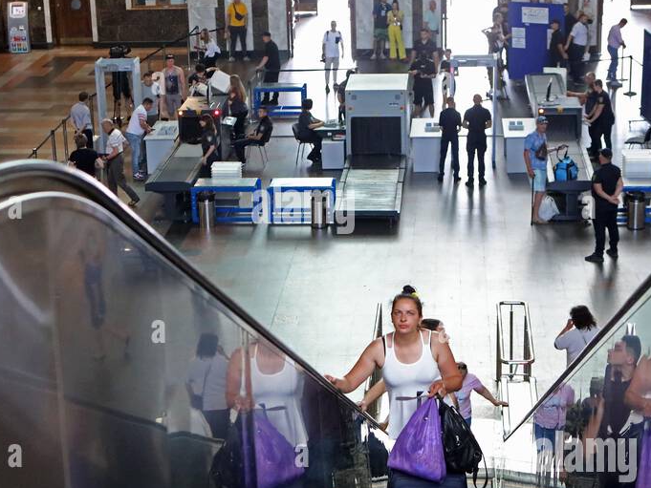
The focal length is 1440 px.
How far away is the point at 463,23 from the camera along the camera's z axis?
33.8 meters

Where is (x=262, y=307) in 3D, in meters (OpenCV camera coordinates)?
(-0.68, 0.68, 15.56)

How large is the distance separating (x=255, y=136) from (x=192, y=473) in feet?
54.4

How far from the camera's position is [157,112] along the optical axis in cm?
2361

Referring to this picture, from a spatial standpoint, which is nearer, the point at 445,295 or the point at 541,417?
the point at 541,417

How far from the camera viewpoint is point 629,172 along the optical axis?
18.2 meters

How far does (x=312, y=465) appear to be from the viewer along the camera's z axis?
24.7ft

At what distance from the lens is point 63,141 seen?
73.2 ft

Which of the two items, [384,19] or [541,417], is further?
[384,19]

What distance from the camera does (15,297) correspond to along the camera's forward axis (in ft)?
11.5

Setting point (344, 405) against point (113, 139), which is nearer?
point (344, 405)

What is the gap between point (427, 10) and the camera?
29.4 m

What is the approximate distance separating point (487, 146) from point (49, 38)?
43.8ft

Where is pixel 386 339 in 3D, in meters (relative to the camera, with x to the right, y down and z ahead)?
(0.33, 0.51, 7.71)

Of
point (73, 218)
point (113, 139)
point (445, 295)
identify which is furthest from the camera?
point (113, 139)

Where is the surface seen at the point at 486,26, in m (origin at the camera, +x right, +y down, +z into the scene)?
(3.63, -4.93, 32.72)

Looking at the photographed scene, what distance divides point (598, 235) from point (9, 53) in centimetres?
1761

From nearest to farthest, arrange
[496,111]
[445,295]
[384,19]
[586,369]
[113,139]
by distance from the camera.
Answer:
[586,369] → [445,295] → [113,139] → [496,111] → [384,19]

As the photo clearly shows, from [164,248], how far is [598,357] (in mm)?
3249

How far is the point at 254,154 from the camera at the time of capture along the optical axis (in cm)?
2224

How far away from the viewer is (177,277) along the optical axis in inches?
204

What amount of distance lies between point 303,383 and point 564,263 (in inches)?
396

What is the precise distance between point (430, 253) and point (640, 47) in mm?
14514
